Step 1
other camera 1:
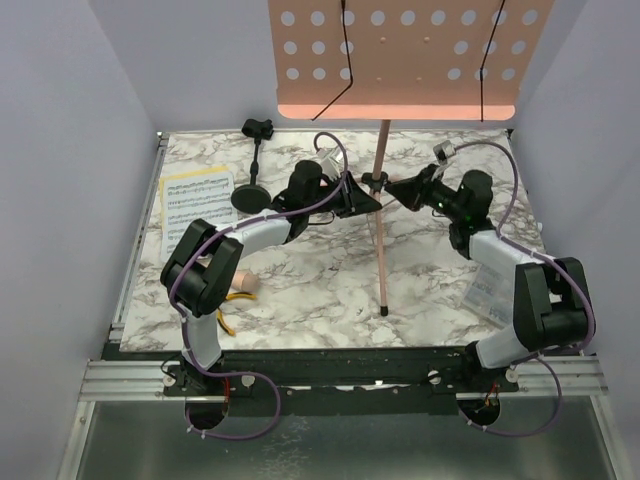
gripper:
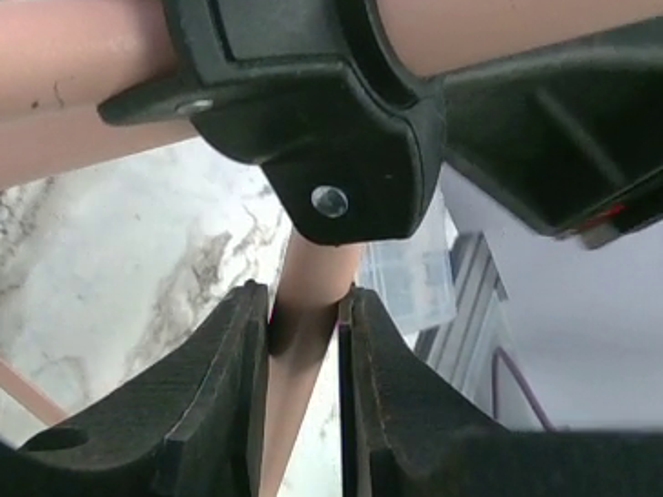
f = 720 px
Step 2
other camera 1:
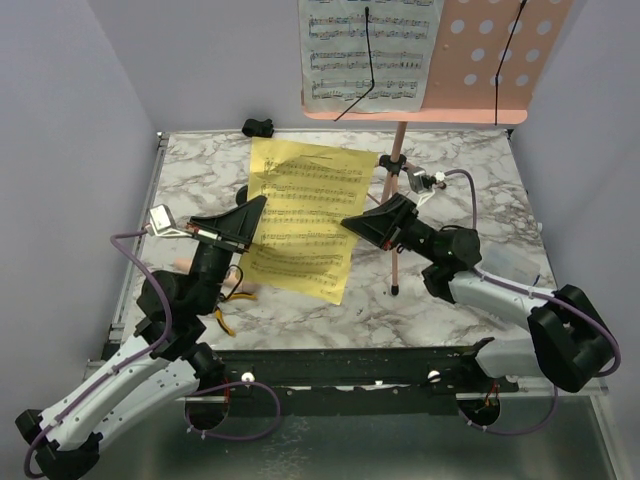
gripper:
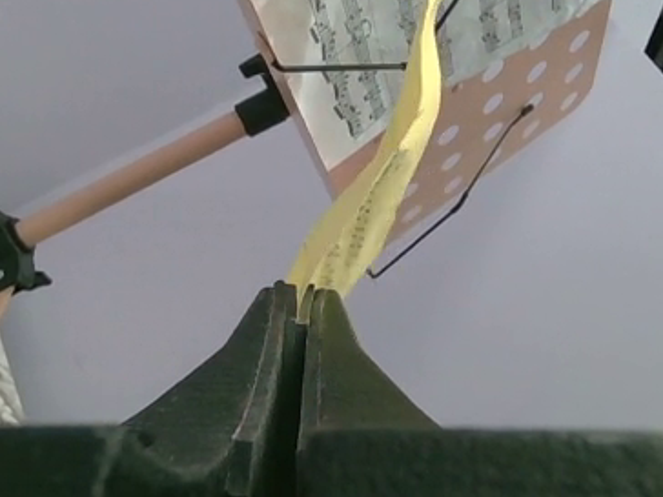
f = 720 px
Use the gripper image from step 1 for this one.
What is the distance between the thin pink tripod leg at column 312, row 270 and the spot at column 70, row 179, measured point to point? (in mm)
214 millimeters
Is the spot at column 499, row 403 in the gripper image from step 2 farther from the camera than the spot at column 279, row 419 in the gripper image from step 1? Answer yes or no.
yes
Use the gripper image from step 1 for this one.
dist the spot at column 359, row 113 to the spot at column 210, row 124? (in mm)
21 millimeters
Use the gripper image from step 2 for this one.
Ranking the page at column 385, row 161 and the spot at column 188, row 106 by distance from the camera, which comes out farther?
the spot at column 188, row 106
